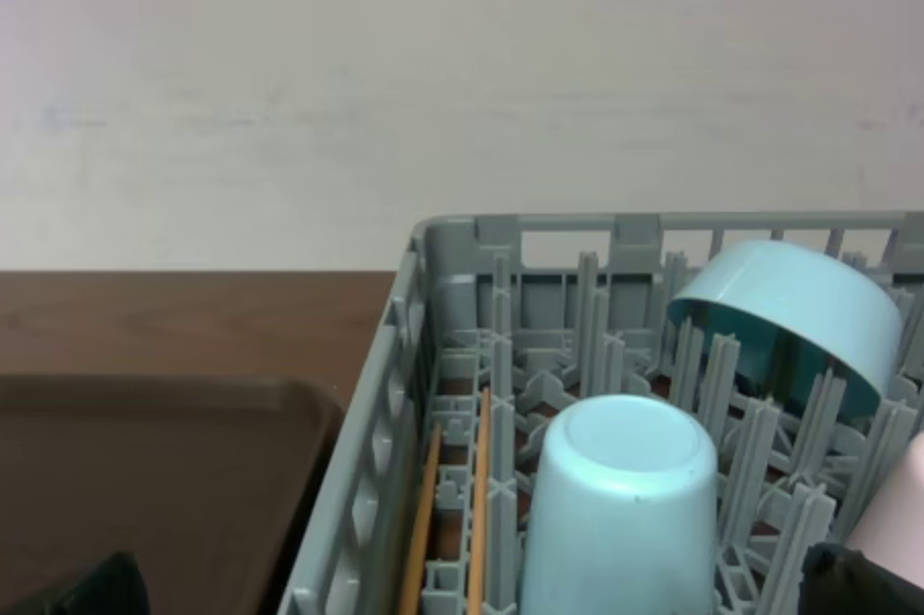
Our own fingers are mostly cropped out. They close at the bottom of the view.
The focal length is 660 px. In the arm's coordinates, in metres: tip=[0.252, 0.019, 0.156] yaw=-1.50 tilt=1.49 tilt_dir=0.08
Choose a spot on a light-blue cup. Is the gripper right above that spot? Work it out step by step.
Light-blue cup: pixel (811, 316)
Where the gripper would land: below the picture
Gap right in the picture ≈ 0.156 m
Gap up in the picture ≈ 0.207 m
Picture right, in the arm's axes = (cos(yaw), sin(yaw)) = (cos(-1.50), sin(-1.50)) = (0.071, -0.997)
Picture up, in the arm's axes = (-sin(yaw), cos(yaw)) = (0.997, 0.071)
Move = gap right * picture right + gap up * picture up = 0.156 * (0.071, -0.997) + 0.207 * (0.997, 0.071) = (0.217, -0.141) m
Target = tip + move = (0.252, 0.019) + (0.217, -0.141) = (0.469, -0.122) m
Length of the move = sqrt(0.217^2 + (-0.141)^2) = 0.259 m
Lined up (within 0.02 m)? 0.259 >= 0.02, so no
